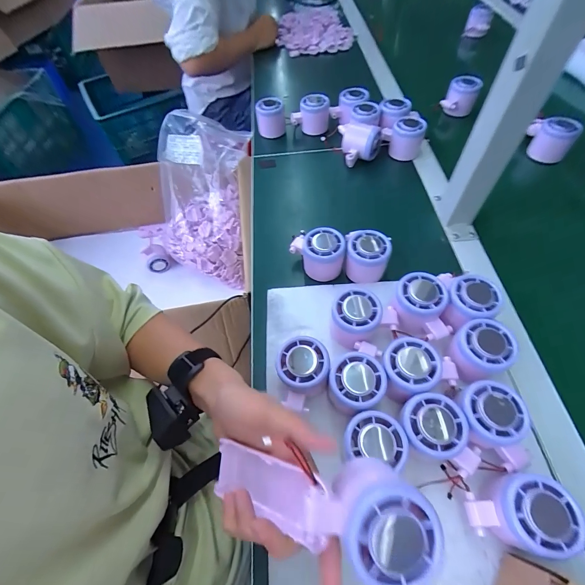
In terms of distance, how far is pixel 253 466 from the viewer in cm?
24.2

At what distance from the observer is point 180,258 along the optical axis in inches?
29.22

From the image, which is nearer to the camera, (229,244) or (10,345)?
(10,345)

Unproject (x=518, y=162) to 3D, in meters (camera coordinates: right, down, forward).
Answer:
(0.438, -0.251, 0.599)

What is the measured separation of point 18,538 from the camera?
0.17 metres

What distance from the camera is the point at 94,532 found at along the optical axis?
21.6 centimetres

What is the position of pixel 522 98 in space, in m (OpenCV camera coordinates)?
(0.235, -0.199, 0.317)

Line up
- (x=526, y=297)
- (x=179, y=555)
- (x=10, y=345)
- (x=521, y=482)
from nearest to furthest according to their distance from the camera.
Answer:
1. (x=10, y=345)
2. (x=521, y=482)
3. (x=179, y=555)
4. (x=526, y=297)

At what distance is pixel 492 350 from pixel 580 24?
297mm

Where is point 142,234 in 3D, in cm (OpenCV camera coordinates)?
(-41.9, -16.3, 86.1)

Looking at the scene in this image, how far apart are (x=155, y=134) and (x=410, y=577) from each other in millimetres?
1785

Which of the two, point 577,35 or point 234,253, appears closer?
point 577,35

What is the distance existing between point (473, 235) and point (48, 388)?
1.727 feet

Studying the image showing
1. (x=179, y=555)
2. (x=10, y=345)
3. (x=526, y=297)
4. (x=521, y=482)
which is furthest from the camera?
(x=526, y=297)

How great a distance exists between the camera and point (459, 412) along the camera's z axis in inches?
11.16

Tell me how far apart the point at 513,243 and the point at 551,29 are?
40.3 cm

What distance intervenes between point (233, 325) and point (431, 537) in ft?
1.43

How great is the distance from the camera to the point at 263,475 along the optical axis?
0.24 metres

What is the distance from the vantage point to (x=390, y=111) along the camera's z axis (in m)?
0.57

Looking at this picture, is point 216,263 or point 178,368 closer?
point 178,368

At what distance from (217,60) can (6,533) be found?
3.163 feet

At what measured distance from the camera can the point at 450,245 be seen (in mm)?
464

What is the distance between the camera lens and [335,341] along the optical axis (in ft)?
1.27
